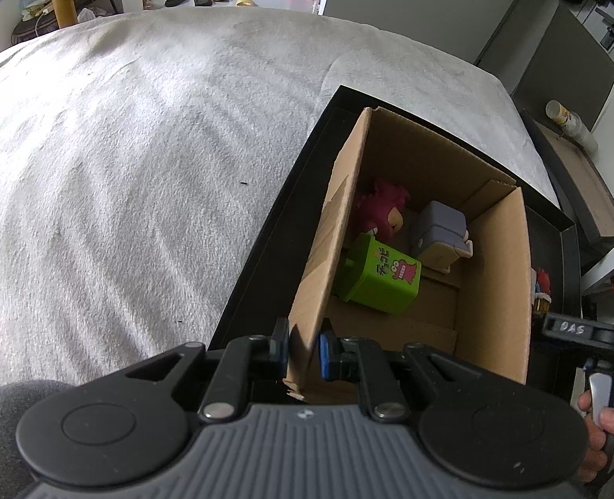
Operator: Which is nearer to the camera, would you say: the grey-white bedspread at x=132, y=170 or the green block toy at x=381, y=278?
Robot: The green block toy
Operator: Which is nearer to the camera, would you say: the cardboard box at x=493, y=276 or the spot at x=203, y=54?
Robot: The cardboard box at x=493, y=276
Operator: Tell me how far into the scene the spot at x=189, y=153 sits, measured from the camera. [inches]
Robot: 10 in
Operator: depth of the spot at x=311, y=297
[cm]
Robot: 14 cm
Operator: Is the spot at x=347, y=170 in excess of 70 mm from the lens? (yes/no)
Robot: Yes
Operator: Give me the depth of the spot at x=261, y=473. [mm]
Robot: 38 mm
